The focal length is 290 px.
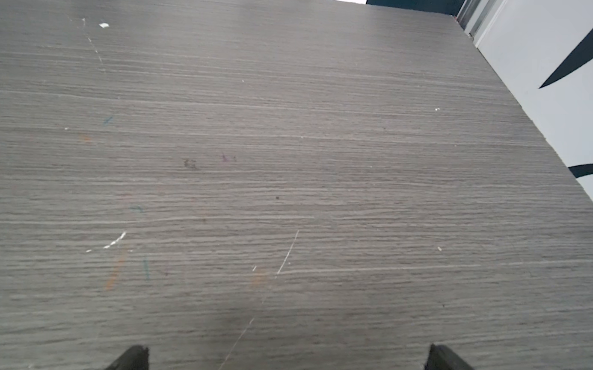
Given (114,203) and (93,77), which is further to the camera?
(93,77)

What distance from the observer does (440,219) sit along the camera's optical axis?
19.6 cm

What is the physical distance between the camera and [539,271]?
184 mm

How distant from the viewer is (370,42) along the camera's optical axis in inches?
13.07

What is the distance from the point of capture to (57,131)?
0.614 ft

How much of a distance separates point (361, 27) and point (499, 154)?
20.5cm

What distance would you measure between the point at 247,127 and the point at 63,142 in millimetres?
119

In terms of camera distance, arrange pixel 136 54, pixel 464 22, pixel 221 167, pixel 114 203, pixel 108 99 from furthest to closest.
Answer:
pixel 464 22 > pixel 136 54 > pixel 108 99 > pixel 221 167 > pixel 114 203

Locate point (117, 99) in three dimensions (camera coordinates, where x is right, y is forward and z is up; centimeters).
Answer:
(-13.4, 21.4, 6.0)

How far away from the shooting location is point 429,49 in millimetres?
343

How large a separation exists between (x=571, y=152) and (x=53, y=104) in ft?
1.555

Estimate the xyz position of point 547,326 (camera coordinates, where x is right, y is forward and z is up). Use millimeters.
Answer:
(141, 162, -75)

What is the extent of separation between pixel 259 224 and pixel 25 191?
13.3cm

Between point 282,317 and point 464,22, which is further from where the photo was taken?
point 464,22

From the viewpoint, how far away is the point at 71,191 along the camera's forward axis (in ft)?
0.534

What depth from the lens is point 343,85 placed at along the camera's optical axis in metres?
0.274

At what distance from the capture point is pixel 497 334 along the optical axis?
0.504ft

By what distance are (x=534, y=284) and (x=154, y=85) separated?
0.970 feet

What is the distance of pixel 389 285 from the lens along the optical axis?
160mm

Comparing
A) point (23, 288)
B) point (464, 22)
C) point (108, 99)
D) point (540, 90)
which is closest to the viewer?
point (23, 288)

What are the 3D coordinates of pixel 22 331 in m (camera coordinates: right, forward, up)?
(-0.120, 0.120, -0.060)

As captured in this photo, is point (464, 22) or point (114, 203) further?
point (464, 22)

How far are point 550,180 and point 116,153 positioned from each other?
0.328 metres
